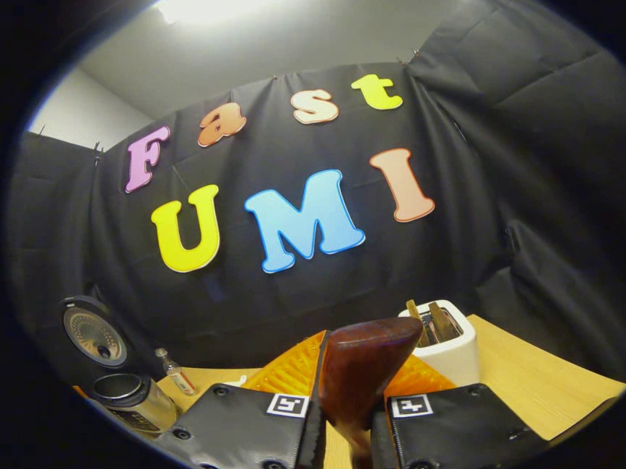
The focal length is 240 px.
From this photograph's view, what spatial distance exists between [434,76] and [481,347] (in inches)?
48.86

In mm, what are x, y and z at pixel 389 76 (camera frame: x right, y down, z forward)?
(349, -935, 888)

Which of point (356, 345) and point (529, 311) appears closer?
point (356, 345)

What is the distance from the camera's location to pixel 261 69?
3.171 feet

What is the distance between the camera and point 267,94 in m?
0.874

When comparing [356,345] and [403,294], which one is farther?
[403,294]

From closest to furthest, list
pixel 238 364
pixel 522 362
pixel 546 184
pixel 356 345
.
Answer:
pixel 356 345
pixel 522 362
pixel 546 184
pixel 238 364

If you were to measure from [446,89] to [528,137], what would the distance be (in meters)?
0.486

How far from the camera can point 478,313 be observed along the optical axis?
2.245ft

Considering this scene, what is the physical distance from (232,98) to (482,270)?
137.1 centimetres

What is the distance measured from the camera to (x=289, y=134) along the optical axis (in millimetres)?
832

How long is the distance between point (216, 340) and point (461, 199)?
1106 mm

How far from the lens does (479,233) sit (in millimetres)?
690

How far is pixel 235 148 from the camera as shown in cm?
82.5

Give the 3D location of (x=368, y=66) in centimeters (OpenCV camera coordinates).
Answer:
(24.5, -103.8, 90.9)

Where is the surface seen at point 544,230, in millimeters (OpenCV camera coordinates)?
(717, -16, 455)

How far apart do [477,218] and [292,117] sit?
0.862 metres

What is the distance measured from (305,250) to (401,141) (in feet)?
2.035

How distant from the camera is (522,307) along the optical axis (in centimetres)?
54.0

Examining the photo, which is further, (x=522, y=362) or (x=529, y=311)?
(x=529, y=311)

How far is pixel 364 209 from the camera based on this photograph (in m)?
0.779

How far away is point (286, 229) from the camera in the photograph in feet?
2.546

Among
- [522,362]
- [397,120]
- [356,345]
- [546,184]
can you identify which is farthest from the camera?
[397,120]
